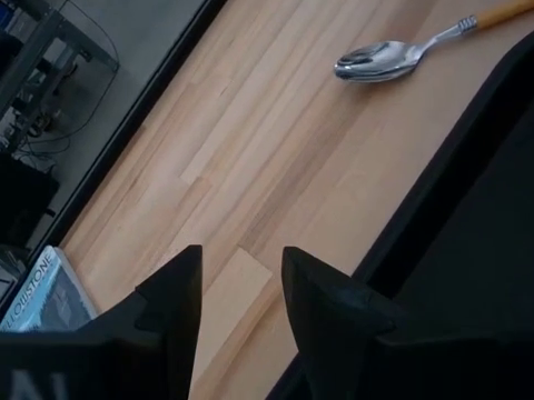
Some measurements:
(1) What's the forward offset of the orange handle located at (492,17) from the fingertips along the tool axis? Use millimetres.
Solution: 186 mm
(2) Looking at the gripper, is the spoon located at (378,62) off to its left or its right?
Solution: right
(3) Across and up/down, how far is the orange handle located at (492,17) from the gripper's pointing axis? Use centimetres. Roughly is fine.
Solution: right by 19 cm, up by 9 cm
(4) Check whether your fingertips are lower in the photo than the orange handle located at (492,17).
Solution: yes
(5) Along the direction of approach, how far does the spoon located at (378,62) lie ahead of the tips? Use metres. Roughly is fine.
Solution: 0.20 m
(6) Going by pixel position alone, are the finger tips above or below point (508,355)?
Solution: above
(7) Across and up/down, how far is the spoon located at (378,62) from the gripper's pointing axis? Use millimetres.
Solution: right by 116 mm, up by 63 mm
